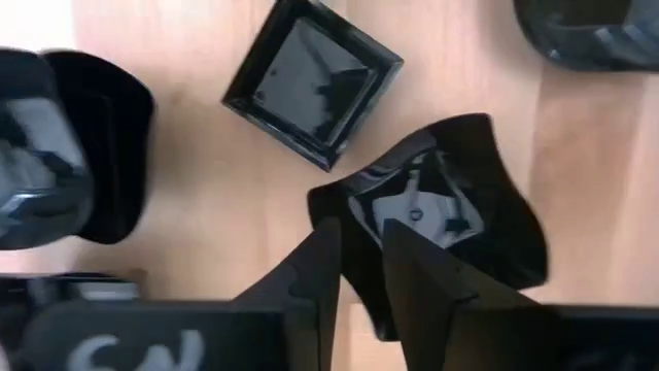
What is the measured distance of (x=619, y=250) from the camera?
18.1cm

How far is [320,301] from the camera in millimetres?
68

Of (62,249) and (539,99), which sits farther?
(62,249)

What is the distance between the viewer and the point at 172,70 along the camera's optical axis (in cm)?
17.6

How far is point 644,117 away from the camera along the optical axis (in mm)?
165

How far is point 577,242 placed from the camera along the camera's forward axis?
18.1 centimetres

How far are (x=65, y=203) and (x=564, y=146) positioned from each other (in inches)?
9.40

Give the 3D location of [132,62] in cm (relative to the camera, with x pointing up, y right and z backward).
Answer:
(6.6, -10.4, -17.7)

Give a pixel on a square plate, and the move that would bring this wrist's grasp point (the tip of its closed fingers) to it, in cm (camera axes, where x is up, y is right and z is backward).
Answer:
(311,78), offset (7.1, -1.8, -5.6)

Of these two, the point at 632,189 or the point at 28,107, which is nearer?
the point at 28,107

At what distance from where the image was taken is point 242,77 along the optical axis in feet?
0.535

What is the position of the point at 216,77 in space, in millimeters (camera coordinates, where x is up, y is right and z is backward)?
(57, -58, -176)

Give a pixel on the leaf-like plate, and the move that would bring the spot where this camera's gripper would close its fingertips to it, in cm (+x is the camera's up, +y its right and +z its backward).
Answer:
[453,210], offset (0.8, 4.2, -3.0)

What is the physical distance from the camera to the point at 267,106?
0.558ft

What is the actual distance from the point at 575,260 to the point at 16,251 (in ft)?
1.092

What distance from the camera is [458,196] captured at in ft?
0.453

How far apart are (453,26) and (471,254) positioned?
108 mm

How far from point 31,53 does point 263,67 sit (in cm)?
9.2

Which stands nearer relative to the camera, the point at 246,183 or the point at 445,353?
the point at 445,353
